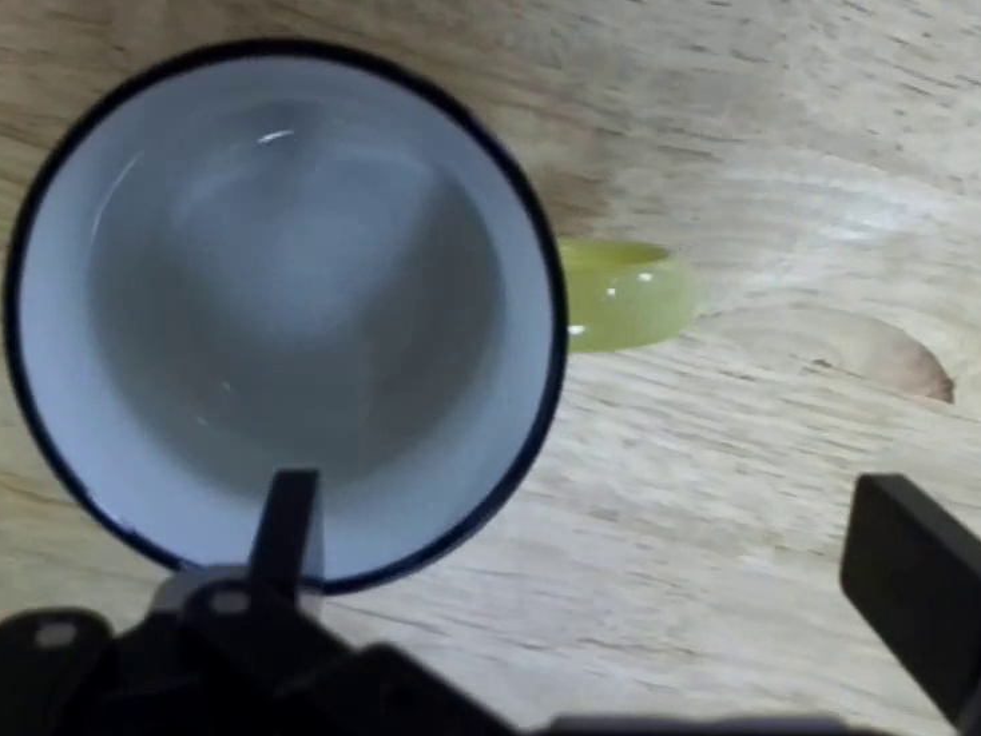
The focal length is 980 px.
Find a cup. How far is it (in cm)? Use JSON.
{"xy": [285, 289], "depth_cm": 24.1}
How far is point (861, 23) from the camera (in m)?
0.238
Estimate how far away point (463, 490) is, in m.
0.192
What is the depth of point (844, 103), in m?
0.242
